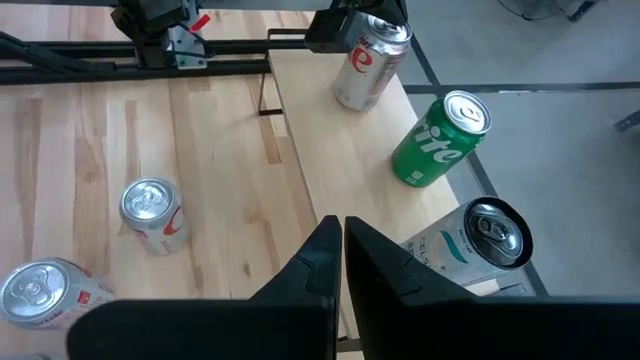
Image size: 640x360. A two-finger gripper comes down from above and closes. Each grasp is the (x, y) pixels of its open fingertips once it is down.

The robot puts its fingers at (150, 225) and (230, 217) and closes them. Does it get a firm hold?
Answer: No

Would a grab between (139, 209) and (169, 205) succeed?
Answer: No

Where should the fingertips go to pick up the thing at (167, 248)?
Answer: [[117, 230], [189, 195]]

